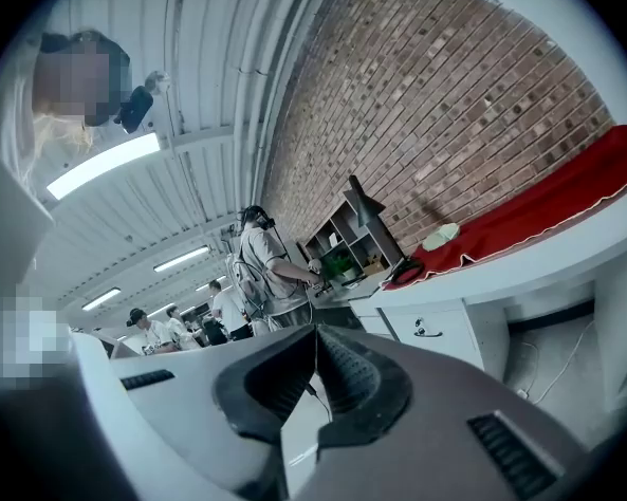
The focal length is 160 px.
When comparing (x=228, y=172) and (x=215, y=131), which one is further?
(x=228, y=172)

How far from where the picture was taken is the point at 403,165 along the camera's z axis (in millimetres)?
771

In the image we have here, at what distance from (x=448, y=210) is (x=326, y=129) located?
102.4 cm

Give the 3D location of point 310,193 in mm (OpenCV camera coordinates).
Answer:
(-33, -569, 1552)

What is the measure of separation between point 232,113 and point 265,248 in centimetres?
174.5

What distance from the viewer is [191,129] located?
49.45 inches

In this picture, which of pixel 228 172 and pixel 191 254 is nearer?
pixel 228 172

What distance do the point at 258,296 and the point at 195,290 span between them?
3.892m

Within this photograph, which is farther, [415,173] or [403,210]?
[403,210]

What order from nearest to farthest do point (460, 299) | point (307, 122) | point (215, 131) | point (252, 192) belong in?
point (460, 299), point (307, 122), point (215, 131), point (252, 192)

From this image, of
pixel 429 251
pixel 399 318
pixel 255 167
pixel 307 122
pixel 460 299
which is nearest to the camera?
pixel 460 299

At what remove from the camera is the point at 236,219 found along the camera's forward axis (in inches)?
124.21

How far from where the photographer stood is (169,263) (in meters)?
2.586

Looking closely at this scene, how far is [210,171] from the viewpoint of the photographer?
195.9cm

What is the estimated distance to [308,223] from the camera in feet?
5.958

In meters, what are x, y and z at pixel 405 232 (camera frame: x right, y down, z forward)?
(0.592, -0.117, 0.942)

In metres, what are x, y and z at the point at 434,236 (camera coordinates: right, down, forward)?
(0.531, -0.060, 0.605)

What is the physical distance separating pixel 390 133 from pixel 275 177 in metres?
1.578

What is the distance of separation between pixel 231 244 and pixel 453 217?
13.304 ft

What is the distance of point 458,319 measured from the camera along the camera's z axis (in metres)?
0.347

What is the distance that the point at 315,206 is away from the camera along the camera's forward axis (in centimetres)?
157.4

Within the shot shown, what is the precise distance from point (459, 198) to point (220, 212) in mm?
3519

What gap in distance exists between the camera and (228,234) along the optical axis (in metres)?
3.573
